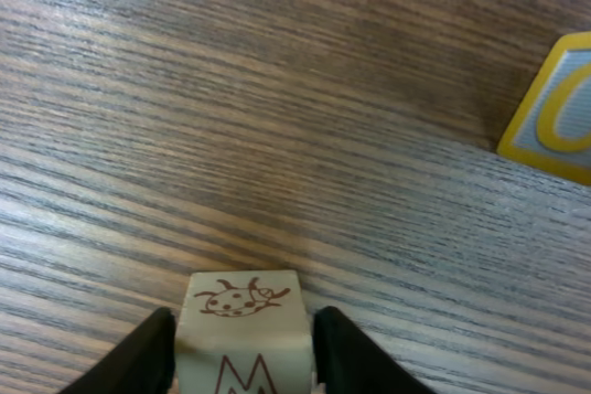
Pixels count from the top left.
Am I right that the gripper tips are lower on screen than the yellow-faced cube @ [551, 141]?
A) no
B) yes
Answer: B) yes
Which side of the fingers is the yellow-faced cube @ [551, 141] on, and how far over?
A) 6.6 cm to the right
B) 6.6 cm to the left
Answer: A) 6.6 cm to the right
